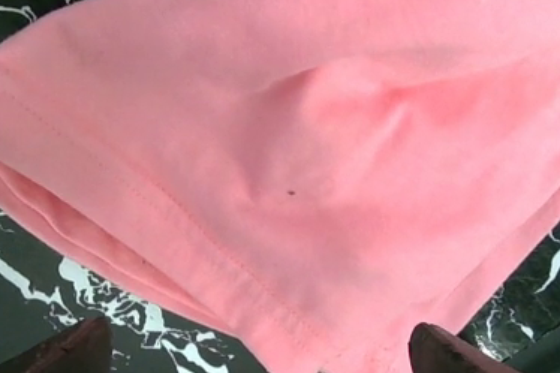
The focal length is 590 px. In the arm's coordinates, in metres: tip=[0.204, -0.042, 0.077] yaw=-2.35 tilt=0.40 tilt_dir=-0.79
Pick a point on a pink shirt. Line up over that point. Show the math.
Pink shirt: at (387, 122)
Where the gripper would land: (262, 254)
Gap right in the picture: about 0.038 m
Gap up in the picture: about 0.043 m
Picture right, in the arm's axes = (cos(yaw), sin(yaw)) = (cos(-2.35), sin(-2.35)) = (-0.703, -0.711)
Picture up, in the arm's axes = (-sin(yaw), cos(yaw)) = (0.711, -0.703)
Move = gap right * picture right + gap up * picture up = 0.038 * (-0.703, -0.711) + 0.043 * (0.711, -0.703) = (0.004, -0.057) m
New position = tip + move = (0.204, -0.042) + (0.004, -0.057) = (0.208, -0.099) m
Length of the move = sqrt(0.004^2 + (-0.057)^2) = 0.057 m
Lined up before the move (within 0.02 m)? 0.057 >= 0.02, so no
